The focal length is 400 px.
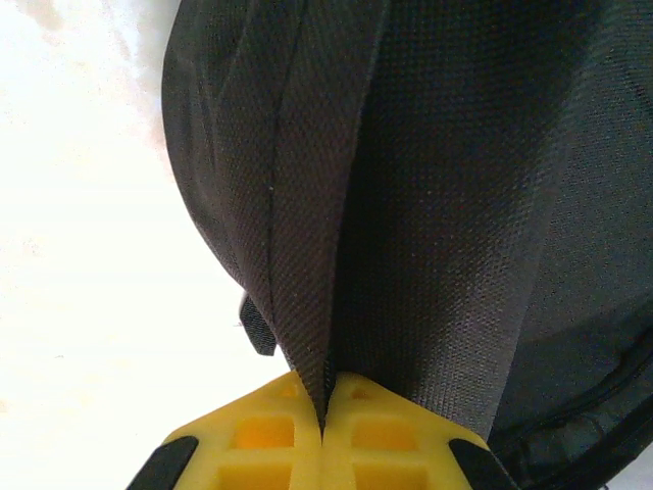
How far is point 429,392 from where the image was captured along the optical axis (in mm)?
86

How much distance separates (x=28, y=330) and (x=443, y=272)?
0.657 ft

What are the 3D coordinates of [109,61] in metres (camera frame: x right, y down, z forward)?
(-0.078, -0.070, 0.148)

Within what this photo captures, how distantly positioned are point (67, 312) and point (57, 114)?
9.3 cm

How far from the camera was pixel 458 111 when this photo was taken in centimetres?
6.4

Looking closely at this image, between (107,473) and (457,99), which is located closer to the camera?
(457,99)

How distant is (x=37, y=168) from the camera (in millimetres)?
157

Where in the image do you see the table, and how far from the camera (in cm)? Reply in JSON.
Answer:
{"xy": [92, 255], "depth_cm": 18.1}

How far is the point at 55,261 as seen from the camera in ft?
0.581

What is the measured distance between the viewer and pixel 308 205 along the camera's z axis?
6.4 centimetres

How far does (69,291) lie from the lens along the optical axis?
0.186 m

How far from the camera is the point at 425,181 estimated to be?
0.222 ft

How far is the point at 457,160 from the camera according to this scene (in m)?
0.066

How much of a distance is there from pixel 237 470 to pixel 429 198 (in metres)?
0.052

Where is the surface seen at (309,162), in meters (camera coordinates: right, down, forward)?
(-0.002, -0.013, 0.062)

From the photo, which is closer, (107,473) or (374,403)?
(374,403)

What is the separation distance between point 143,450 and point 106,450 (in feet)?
0.070

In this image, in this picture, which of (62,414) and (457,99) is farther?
(62,414)
